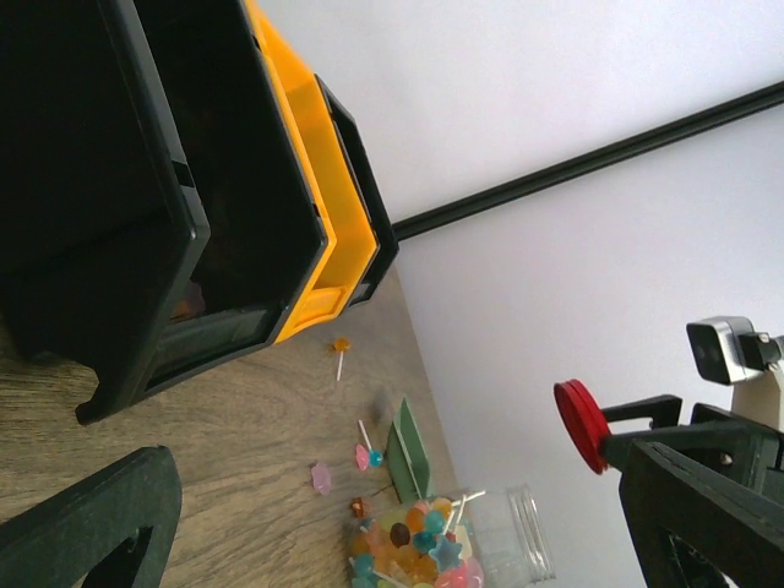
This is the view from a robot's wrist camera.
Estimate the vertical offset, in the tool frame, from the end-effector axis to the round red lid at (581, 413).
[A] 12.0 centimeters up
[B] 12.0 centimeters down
[B] 12.0 centimeters down

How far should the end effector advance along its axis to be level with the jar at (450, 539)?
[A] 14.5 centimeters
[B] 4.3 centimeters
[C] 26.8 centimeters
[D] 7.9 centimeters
[A] 14.5 centimeters

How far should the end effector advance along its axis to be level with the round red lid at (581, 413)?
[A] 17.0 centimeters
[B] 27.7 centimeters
[A] 17.0 centimeters

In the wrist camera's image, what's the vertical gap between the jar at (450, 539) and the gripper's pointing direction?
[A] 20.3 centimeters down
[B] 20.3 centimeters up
[A] 20.3 centimeters down

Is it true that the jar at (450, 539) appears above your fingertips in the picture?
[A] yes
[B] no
[B] no

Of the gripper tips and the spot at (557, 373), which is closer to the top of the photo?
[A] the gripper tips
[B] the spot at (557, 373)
[B] the spot at (557, 373)

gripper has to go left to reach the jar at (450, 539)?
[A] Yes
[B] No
[B] No

